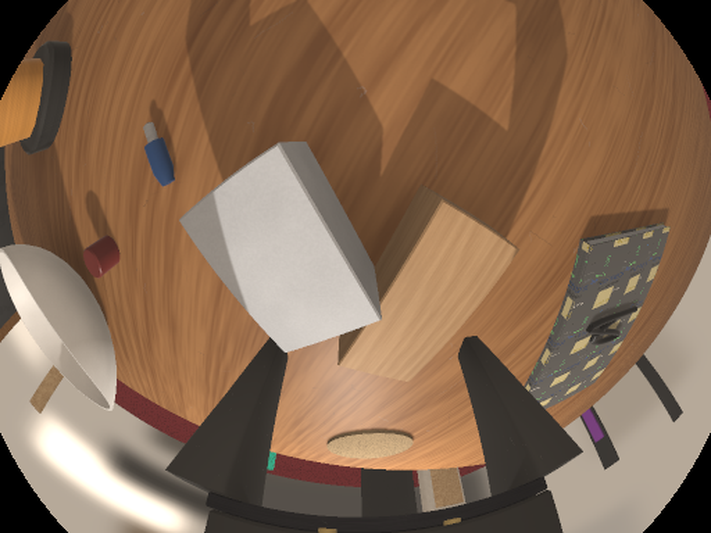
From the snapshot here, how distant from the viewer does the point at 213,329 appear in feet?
0.440

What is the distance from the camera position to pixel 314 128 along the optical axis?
0.271 ft

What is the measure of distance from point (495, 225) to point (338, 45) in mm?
104

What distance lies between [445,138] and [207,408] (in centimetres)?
30.1

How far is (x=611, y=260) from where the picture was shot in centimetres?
10.1

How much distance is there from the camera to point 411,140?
8.5 centimetres

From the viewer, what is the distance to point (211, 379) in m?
0.164

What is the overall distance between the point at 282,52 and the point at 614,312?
296 mm

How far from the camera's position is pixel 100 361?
9.8 cm

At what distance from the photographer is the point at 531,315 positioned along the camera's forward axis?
133 mm

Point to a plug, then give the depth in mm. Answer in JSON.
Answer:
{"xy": [159, 156], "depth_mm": 74}

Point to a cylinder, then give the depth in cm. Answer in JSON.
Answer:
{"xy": [102, 256], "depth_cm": 8.9}

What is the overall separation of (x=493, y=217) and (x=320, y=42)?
10.6cm

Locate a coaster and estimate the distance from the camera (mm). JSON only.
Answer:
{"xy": [370, 443], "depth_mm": 215}

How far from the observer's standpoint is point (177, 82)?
0.066 m

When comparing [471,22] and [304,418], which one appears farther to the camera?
[304,418]

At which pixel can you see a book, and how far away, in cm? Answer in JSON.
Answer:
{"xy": [593, 301], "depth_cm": 11.8}

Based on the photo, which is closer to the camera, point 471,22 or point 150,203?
point 471,22

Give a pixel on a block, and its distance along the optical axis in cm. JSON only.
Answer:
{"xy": [427, 286], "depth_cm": 8.6}

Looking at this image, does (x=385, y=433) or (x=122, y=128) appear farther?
(x=385, y=433)

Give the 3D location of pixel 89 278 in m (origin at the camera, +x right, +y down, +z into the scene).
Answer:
(-0.221, 0.010, 0.115)

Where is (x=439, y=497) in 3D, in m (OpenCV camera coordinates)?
(0.580, 1.595, 1.072)
